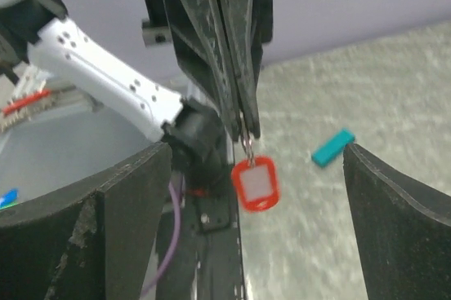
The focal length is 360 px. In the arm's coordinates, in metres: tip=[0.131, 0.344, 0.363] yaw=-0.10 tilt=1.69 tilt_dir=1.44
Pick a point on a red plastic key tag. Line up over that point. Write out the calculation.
Red plastic key tag: at (256, 184)
Going straight down, the gripper lands at: (269, 191)
Error right in the picture: about -0.006 m
Error up in the picture: about 0.002 m
Picture right, in the arm's axes = (cos(yaw), sin(yaw)) = (cos(-0.10), sin(-0.10)) = (0.995, -0.100)
Picture up, in the arm's axes = (-sin(yaw), cos(yaw)) = (0.100, 0.995)
Move = error right * picture right + error up * picture up = -0.006 * (0.995, -0.100) + 0.002 * (0.100, 0.995) = (-0.006, 0.003) m
Goal = tip + move = (0.131, 0.344) + (-0.006, 0.003) = (0.125, 0.347) m
Distance to move = sqrt((-0.006)^2 + 0.003^2) = 0.007 m
Lined up already (within 0.02 m)? 0.007 < 0.02, so yes
